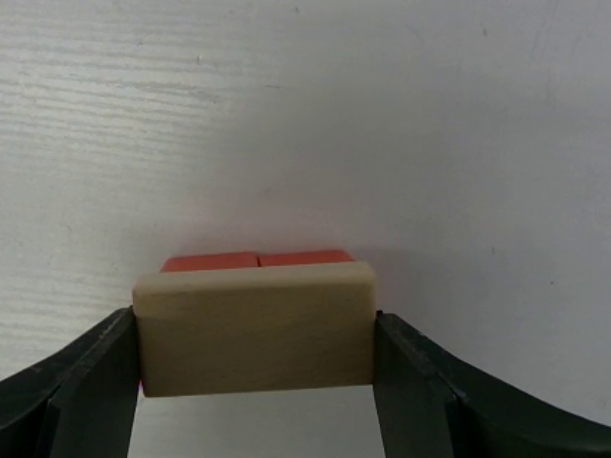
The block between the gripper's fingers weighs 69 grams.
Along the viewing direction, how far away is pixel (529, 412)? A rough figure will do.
8 cm from the camera.
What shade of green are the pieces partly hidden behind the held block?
They're red, not green.
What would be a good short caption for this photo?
Gripper holding a tan block over red pieces
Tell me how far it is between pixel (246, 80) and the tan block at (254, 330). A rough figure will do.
Roughly 8 cm in a straight line.
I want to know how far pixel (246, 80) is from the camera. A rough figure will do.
Looks like 18 cm.
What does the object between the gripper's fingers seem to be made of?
It seems to be made of wood.
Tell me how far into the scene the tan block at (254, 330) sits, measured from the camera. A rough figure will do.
The tan block at (254, 330) sits about 14 cm away.
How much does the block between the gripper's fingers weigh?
It weighs 69 grams.
